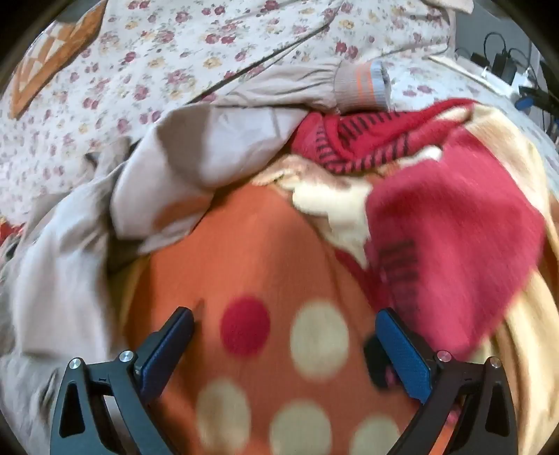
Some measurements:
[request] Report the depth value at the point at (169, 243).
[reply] about 137 mm
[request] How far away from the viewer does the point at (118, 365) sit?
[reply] about 55 mm
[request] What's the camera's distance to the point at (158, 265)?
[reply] about 131 mm
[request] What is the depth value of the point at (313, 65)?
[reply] about 140 mm
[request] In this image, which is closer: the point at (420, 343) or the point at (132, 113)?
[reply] the point at (420, 343)
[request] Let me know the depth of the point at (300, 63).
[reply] about 142 mm
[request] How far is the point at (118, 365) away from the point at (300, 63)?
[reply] about 242 mm
